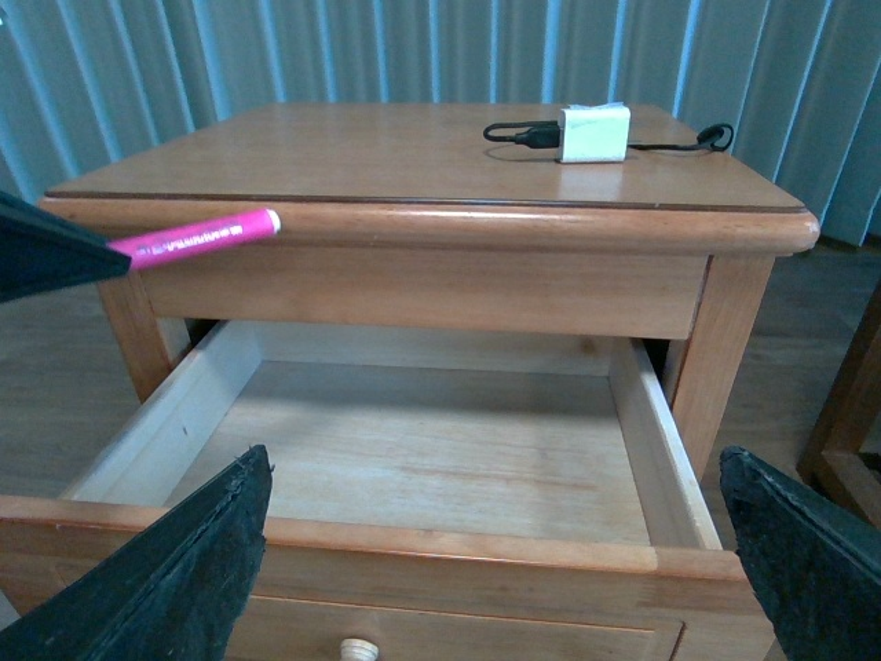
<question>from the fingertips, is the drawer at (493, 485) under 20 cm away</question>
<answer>no</answer>
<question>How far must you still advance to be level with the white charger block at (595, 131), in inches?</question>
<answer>12.8 in</answer>
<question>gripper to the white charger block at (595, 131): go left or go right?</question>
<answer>right</answer>
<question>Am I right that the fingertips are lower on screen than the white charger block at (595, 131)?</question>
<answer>yes</answer>
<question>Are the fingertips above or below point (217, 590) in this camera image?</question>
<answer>above</answer>
